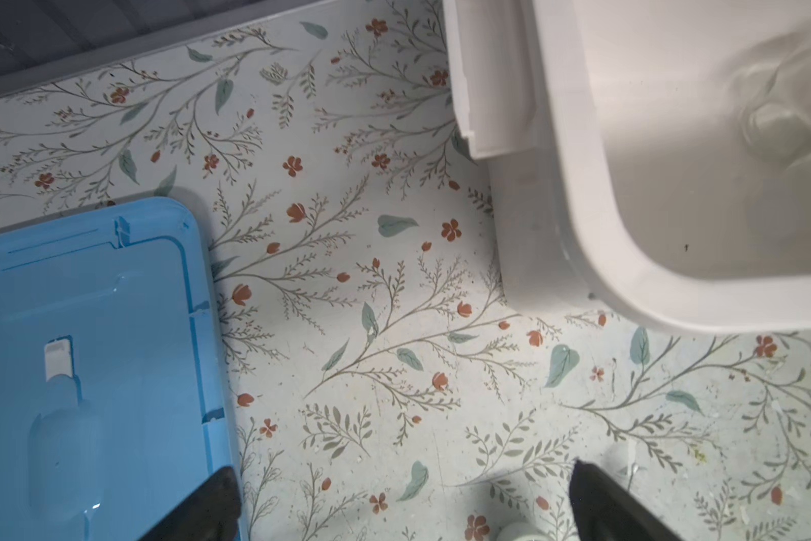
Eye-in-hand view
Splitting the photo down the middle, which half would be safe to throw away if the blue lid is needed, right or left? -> right
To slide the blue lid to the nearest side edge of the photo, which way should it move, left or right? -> left
